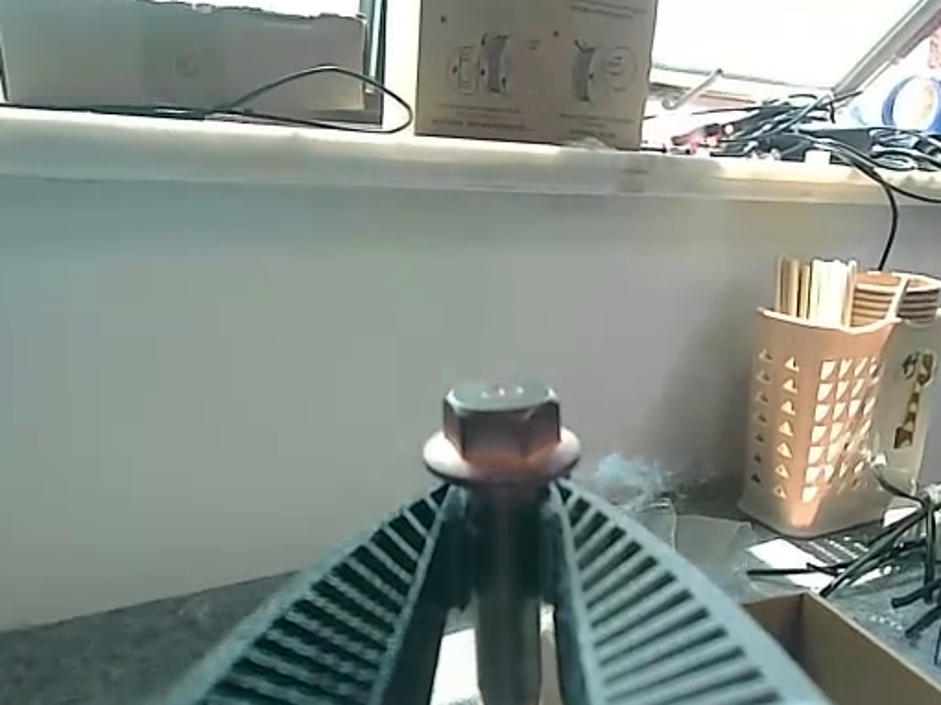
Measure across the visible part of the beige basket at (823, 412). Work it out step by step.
True size: about 16.5 cm
Edge pixels: (833, 530), (852, 326)
Size in the image = sqrt((852 - 833)^2 + (530 - 326)^2) = 205 px
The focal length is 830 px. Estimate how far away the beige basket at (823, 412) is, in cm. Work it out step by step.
Depth = focal length * true size / size in the image = 830 * 16.5 / 205 = 66.8 cm
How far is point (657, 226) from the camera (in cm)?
64.5
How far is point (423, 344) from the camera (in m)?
0.557
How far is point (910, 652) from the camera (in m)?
0.480
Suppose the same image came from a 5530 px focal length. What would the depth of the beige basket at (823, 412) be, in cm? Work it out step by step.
Depth = focal length * true size / size in the image = 5530 * 16.5 / 205 = 445.1 cm
